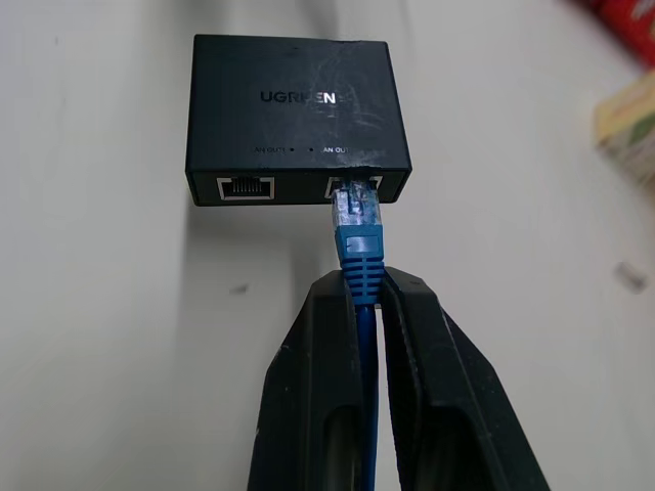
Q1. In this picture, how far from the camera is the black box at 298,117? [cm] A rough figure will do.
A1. 11 cm

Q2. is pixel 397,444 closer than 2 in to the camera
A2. No

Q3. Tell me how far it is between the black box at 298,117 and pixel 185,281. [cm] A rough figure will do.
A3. 8 cm

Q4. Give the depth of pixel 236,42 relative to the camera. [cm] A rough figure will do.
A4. 12 cm

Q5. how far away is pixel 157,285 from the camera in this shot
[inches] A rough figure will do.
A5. 6 in

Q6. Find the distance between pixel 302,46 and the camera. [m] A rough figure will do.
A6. 0.12 m

